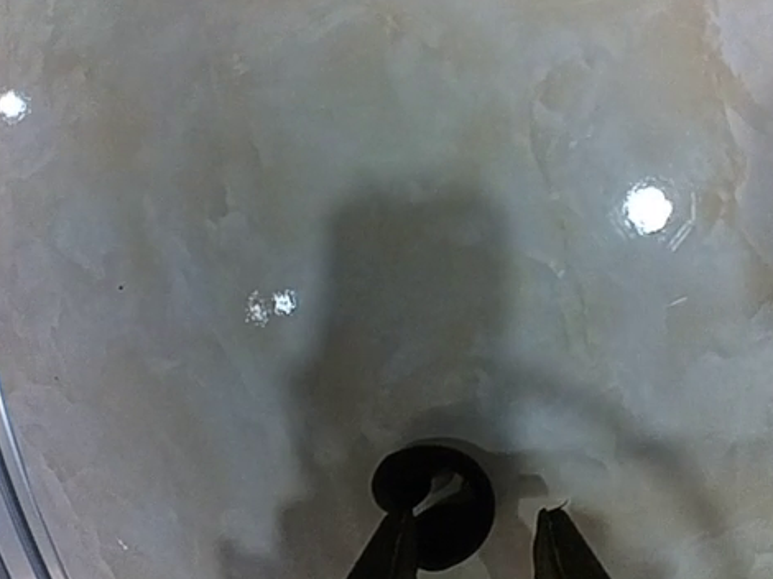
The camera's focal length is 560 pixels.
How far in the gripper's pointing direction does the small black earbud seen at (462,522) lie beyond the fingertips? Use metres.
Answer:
about 0.011 m
